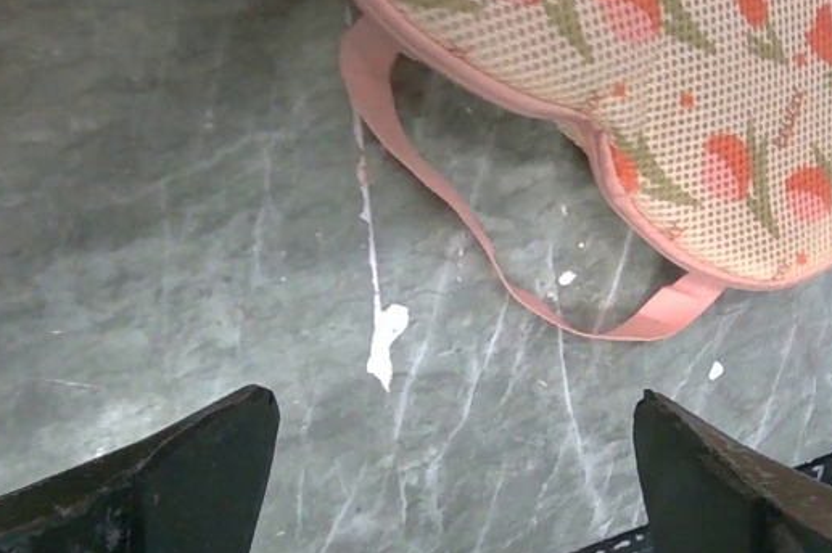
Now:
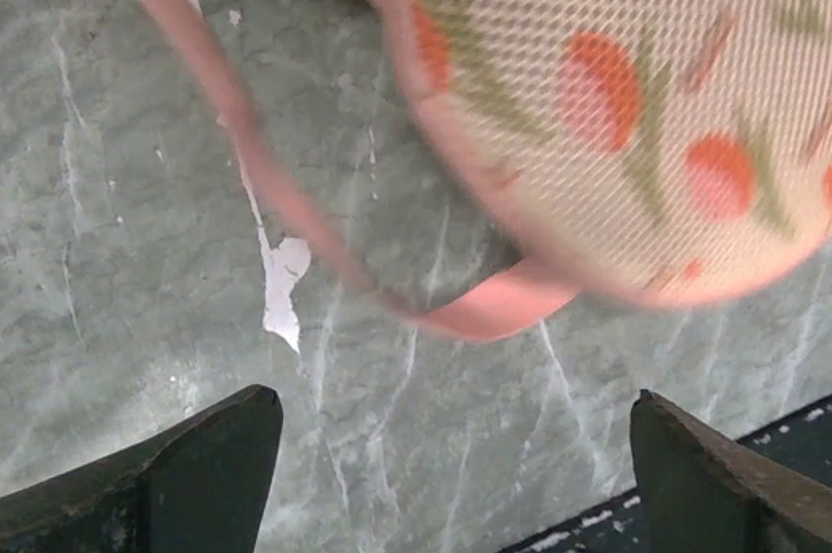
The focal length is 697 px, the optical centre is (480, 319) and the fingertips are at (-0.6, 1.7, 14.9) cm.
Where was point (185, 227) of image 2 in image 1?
[326, 289]
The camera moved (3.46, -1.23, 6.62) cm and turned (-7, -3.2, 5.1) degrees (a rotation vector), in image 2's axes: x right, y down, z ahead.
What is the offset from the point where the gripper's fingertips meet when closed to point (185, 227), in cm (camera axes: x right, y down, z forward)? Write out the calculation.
Same point in image 1: (326, 289)
Lens distortion: small
With the camera's turn undone = (326, 289) rotated by (7, 3.2, -5.1) degrees = (359, 216)
Parallax in x = 359 - 185 = 174 px
Pixels from centre = 359 - 480 = -121 px
Depth = (focal length * move right - pixels from centre * move ahead) / parallax = (697 * 3.46 - (-121) * 6.62) / 174 = (2411.62 - (-801.02)) / 174 = 3212.64 / 174 = 18.5 cm
Right of the camera = (x - centre x) * depth / focal length = (185 - 480) * 18.5 / 697 = -7.8 cm
Down from the camera = (y - centre y) * depth / focal length = (227 - 319) * 18.5 / 697 = -2.4 cm
From the fingertips = (right, down, depth) - fingertips = (-7.8, -2.4, 18.5) - (-0.6, 1.7, 14.9) = (-7.2, -4.1, 3.6) cm
Would the fingertips close on that exact spot? no
